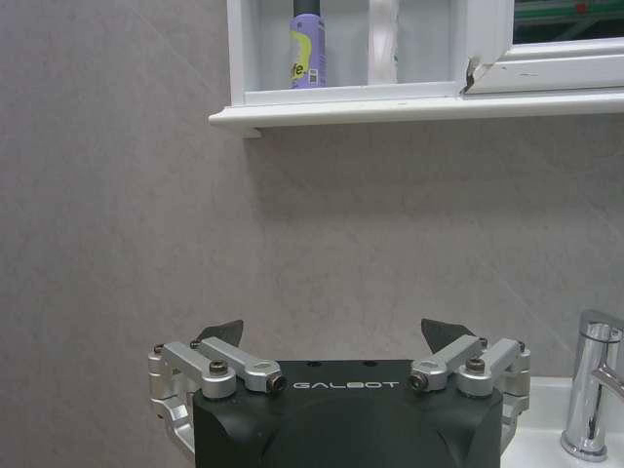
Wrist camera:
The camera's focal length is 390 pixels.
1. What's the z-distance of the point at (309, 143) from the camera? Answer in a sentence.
The point at (309, 143) sits 558 mm from the camera.
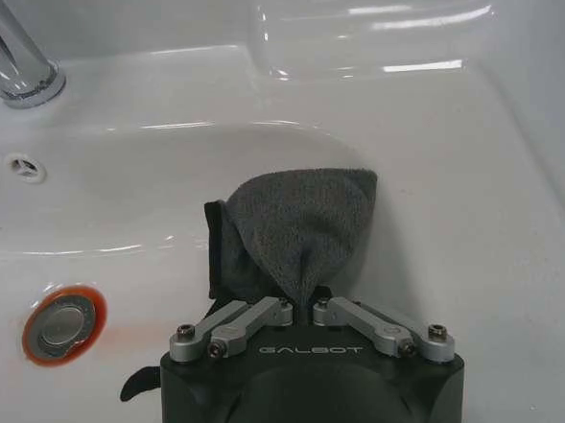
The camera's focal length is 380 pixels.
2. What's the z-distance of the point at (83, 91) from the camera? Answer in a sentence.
The point at (83, 91) sits 301 mm from the camera.
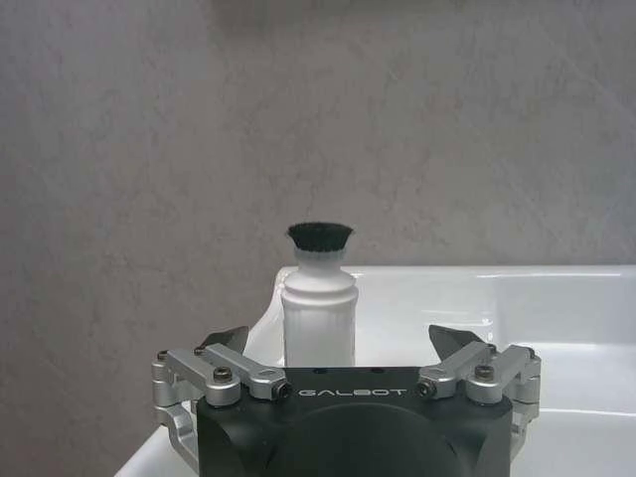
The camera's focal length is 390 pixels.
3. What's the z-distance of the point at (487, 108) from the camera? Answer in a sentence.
The point at (487, 108) sits 347 mm from the camera.
